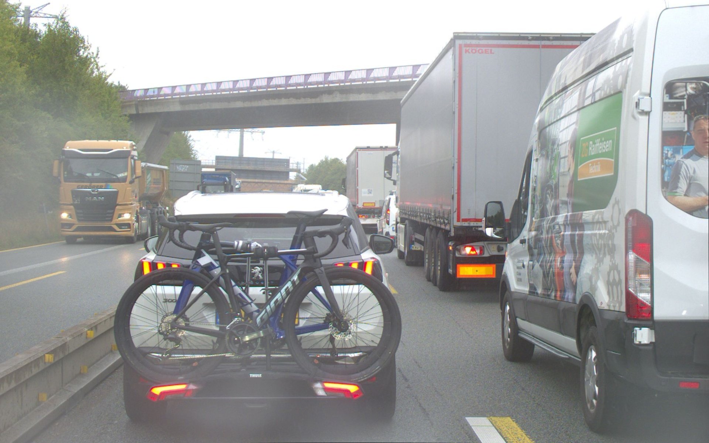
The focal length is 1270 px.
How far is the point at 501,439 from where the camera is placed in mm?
8114

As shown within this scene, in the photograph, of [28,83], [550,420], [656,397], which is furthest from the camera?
[28,83]

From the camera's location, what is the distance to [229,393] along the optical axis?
7115 mm

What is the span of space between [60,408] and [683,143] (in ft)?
14.2

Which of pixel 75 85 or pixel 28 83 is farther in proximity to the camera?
pixel 75 85

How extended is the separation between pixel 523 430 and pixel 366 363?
6.00 feet

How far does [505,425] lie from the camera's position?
8.64 m

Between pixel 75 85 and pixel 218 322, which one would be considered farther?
pixel 75 85

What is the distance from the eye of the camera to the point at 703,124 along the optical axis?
23.2 ft

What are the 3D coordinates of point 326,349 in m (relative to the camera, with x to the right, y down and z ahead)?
(-0.16, 0.80, 7.65)

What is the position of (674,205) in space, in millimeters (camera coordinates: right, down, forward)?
(1809, -66, 7110)

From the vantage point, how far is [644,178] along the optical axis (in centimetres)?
718

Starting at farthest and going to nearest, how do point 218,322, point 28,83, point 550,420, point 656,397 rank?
point 28,83 > point 550,420 > point 218,322 > point 656,397

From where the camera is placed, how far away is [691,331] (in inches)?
277

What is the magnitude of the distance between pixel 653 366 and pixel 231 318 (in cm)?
252

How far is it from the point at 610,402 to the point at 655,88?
2.03 metres

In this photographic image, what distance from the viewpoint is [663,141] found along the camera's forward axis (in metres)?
7.16

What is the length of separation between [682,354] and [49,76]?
64.9m

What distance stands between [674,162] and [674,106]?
322 mm

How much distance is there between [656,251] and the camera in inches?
281

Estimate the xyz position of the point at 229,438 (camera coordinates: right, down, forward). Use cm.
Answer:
(-68, 123, 706)

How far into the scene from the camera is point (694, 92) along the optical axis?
7150mm

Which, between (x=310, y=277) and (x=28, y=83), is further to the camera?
(x=28, y=83)
